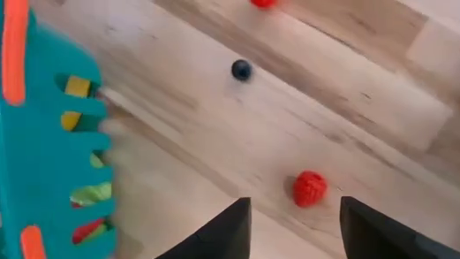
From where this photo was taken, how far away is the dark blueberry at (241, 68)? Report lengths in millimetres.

215 millimetres.

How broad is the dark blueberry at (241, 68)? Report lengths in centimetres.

1.7 centimetres.

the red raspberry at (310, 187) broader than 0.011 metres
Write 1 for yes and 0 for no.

1

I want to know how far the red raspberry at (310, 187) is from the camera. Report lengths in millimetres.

204 millimetres.

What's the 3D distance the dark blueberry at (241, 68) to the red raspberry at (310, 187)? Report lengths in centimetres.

10.2 centimetres.

